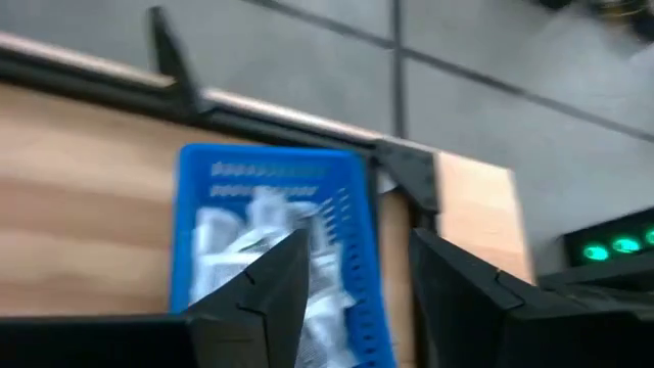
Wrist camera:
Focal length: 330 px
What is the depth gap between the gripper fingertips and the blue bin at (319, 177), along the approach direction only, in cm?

12.4 centimeters.

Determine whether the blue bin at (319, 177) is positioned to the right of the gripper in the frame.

No.

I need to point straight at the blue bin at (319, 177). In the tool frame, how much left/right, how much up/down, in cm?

Left: 2.1 centimeters, down: 2.2 centimeters.

